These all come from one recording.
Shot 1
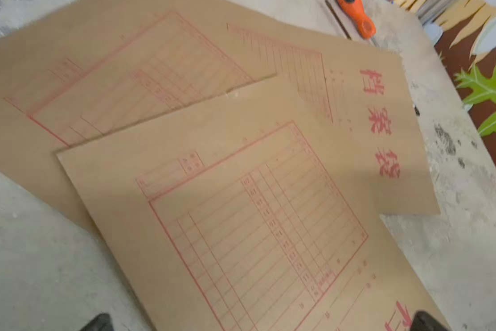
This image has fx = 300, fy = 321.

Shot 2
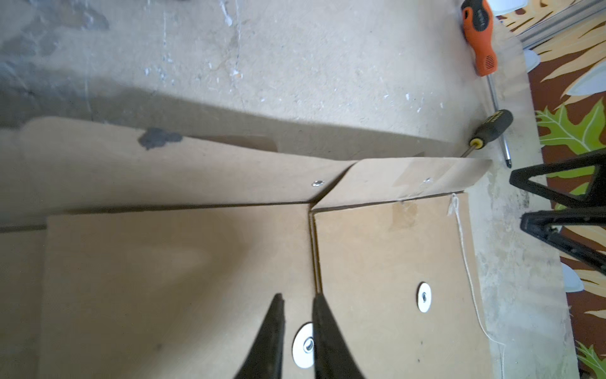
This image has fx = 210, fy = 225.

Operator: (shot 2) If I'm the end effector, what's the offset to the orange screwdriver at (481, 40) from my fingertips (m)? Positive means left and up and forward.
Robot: -0.271, +0.128, +0.315
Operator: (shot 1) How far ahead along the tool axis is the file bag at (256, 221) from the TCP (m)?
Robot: 0.140
